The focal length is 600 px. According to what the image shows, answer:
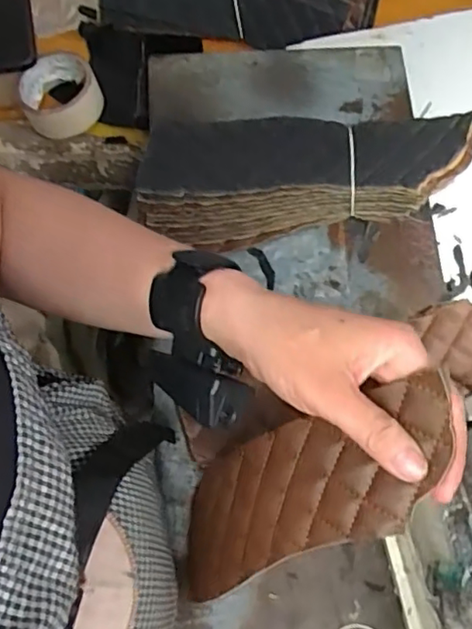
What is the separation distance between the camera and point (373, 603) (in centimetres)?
42.2

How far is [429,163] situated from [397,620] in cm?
35.0

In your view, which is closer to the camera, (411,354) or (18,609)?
(18,609)

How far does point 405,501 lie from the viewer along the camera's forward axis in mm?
277

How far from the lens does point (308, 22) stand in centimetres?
65.5

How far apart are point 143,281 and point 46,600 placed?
170 mm

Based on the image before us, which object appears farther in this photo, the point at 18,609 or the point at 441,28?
the point at 441,28

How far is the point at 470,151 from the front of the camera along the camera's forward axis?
1.623 feet

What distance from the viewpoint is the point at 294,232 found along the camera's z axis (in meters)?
0.536

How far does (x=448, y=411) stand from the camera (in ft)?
0.892

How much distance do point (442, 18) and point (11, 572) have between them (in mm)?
641

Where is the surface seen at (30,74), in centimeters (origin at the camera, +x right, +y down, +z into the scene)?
(-21.7, -25.3, 64.9)

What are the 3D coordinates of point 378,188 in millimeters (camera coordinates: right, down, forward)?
(117, -103, 498)

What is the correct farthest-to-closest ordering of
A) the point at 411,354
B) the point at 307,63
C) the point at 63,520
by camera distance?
the point at 307,63
the point at 411,354
the point at 63,520

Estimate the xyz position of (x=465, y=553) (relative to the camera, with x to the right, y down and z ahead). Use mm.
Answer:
(124, 129, 319)

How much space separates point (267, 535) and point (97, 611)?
97 mm

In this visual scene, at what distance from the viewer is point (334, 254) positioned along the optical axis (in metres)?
0.537

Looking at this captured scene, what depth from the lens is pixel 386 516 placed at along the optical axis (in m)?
0.281

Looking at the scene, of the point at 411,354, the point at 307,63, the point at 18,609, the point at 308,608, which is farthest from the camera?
the point at 307,63

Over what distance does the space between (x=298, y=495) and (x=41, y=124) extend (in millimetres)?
539

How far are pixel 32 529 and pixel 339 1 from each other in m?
0.600

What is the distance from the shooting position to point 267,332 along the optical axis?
0.294m

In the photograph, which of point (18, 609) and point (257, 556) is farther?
point (257, 556)
